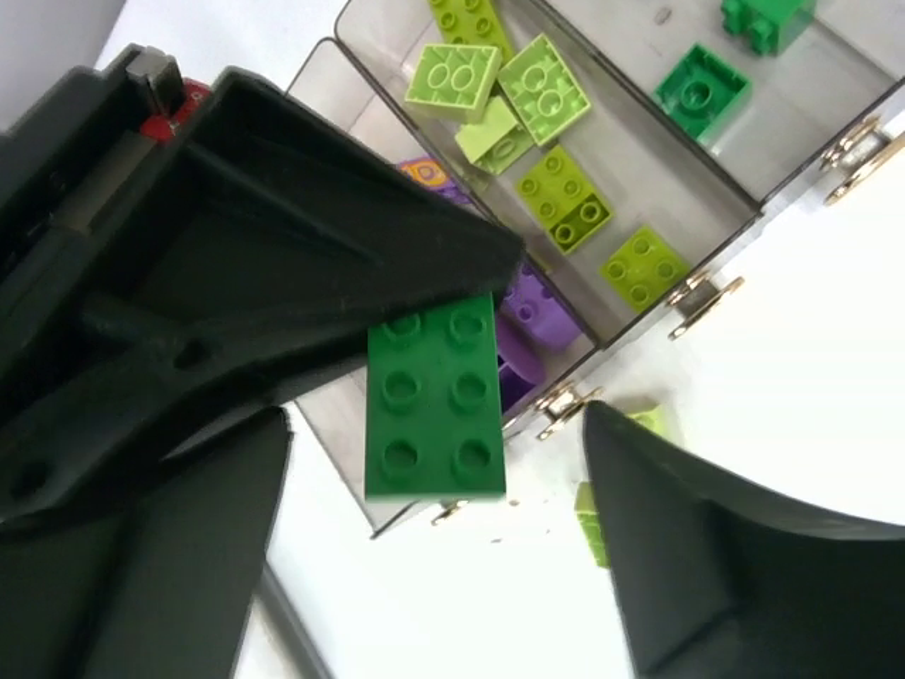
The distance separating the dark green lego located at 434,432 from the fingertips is 3 cm.
